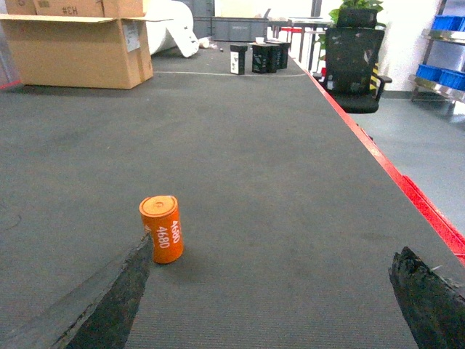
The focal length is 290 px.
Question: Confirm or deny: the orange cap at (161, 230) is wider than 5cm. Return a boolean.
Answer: false

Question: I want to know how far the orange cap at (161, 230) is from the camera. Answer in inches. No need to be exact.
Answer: 13in

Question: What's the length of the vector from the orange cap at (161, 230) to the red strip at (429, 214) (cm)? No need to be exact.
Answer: 43cm

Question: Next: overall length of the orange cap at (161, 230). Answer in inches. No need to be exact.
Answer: 3in

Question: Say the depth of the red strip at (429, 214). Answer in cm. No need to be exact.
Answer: 49cm

